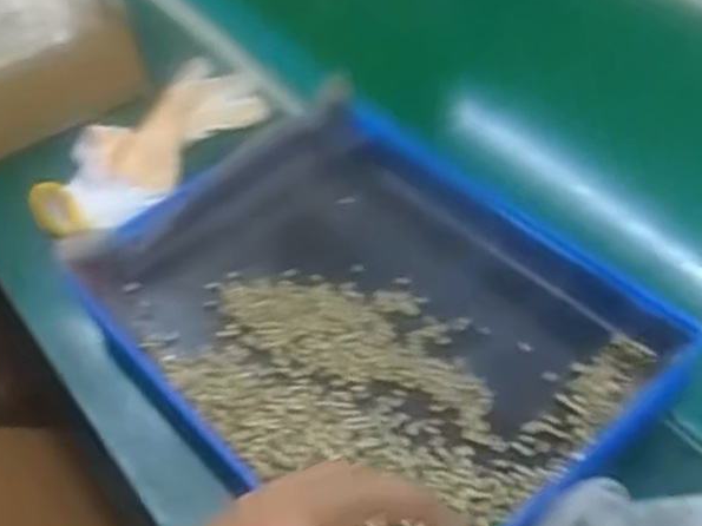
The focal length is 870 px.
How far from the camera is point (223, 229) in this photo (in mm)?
615

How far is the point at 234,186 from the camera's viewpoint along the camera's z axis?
0.624m

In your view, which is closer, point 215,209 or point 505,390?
point 505,390

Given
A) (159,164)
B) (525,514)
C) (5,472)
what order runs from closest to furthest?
(525,514) < (159,164) < (5,472)

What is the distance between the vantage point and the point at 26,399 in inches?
50.86

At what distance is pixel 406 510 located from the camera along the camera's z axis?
336 mm

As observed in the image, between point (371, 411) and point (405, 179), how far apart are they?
0.565 feet

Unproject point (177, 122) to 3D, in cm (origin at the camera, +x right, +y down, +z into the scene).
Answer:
(-13.8, -11.2, 70.2)

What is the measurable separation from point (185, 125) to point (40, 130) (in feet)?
0.455

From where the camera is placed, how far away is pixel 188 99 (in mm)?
713

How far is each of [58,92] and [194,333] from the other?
0.292 meters

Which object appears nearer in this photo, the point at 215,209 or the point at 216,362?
the point at 216,362

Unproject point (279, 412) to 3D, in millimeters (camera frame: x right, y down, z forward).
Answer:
(-41, 86, 496)

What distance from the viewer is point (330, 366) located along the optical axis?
1.694ft

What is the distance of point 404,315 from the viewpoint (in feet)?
1.764

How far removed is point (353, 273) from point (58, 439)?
2.301 ft

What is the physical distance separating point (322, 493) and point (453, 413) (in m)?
0.158

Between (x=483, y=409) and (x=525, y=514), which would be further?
(x=483, y=409)

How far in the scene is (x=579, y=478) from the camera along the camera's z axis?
42.3 centimetres

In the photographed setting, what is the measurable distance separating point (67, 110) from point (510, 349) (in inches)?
17.35

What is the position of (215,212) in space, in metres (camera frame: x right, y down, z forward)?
(-0.095, -0.035, 0.617)

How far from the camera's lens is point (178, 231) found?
60.6 centimetres

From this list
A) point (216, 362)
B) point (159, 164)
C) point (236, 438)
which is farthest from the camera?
point (159, 164)
